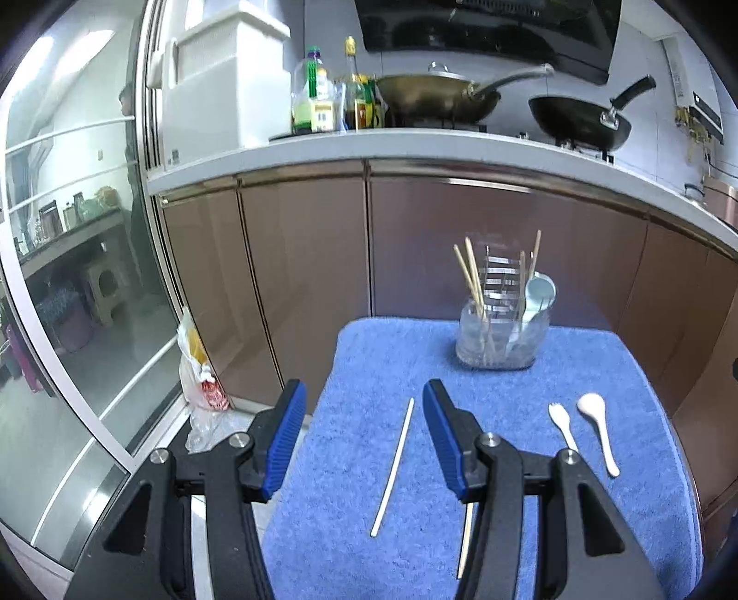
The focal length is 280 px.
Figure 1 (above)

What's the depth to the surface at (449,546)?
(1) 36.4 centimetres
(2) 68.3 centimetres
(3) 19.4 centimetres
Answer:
3
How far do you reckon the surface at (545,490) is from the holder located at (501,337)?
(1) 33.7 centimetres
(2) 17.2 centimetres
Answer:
1
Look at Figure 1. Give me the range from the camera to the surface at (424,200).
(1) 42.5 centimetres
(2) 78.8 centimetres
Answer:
1
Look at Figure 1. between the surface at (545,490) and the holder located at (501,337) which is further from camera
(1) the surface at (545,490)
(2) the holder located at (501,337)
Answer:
2
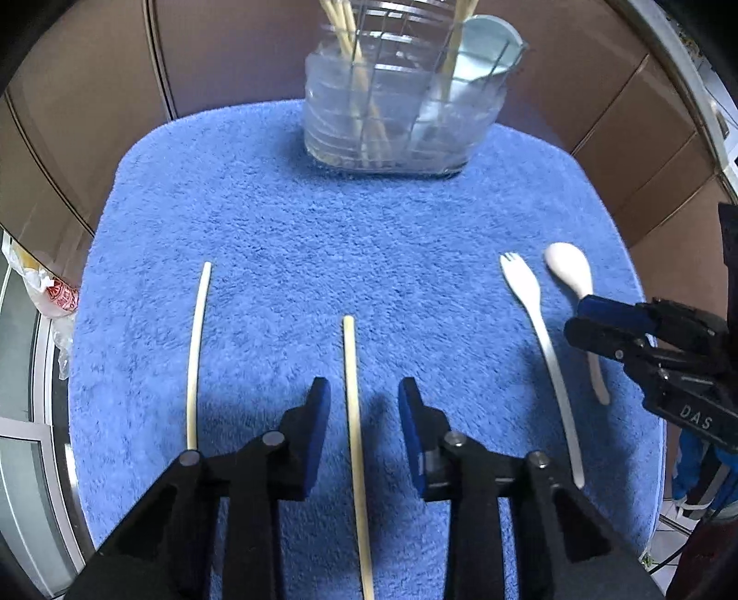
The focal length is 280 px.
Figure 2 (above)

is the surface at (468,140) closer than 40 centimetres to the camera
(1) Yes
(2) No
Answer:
1
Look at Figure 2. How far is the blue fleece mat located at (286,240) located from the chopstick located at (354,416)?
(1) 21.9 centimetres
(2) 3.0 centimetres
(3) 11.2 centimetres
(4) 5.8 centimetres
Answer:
3
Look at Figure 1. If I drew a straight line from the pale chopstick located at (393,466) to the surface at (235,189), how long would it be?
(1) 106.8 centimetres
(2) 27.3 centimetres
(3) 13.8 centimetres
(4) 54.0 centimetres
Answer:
4
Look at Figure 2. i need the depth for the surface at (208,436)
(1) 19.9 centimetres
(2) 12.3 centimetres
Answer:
2
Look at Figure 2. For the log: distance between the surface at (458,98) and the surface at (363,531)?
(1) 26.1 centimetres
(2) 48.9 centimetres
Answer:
1
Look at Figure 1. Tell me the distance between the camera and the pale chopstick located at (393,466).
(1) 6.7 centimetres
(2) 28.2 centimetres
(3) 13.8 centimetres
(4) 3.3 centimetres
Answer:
2
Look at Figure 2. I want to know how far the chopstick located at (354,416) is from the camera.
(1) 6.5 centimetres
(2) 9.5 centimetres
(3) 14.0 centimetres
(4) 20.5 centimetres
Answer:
3
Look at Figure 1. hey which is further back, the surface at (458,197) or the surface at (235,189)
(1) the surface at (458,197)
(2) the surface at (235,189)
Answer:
2
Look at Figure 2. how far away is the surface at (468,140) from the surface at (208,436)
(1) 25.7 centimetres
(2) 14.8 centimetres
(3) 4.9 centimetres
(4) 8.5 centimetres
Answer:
1
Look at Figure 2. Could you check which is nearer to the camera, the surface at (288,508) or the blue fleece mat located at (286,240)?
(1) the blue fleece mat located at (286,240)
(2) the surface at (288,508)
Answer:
2
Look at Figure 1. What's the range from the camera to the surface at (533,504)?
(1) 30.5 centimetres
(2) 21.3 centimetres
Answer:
2
